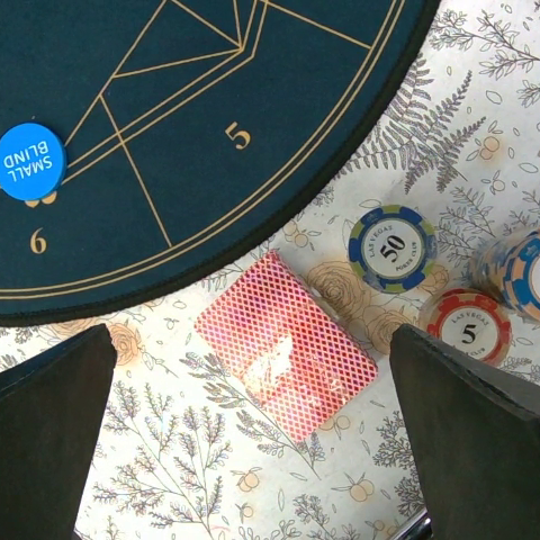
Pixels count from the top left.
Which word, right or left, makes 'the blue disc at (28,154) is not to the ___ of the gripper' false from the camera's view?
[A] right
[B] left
[B]
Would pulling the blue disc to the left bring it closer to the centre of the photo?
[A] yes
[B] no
[B]
